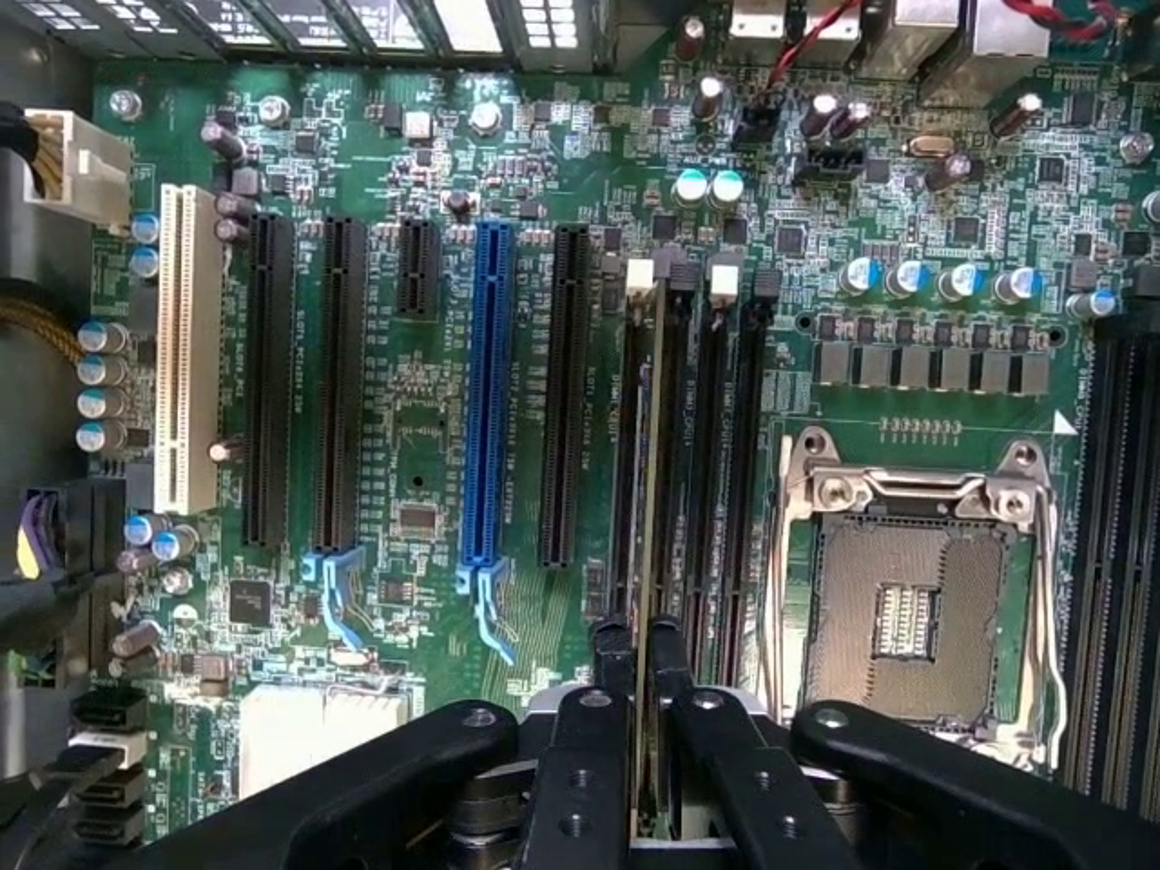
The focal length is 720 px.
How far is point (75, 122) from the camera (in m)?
0.17
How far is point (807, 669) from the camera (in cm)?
19.4
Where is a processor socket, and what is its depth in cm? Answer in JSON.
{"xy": [918, 609], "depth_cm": 19.2}
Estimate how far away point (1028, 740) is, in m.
0.19
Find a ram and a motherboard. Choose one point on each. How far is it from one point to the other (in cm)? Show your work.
Ram: at (642, 454), depth ≈ 19.2 cm
Motherboard: at (414, 475), depth ≈ 19.9 cm
Gap across the image ≈ 6.3 cm
Depth gap = 19.9 - 19.2 = 0.7 cm
Straight-line distance = √(gap across the image² + depth gap²) = √(6.3² + 0.7²) = 6.3 cm
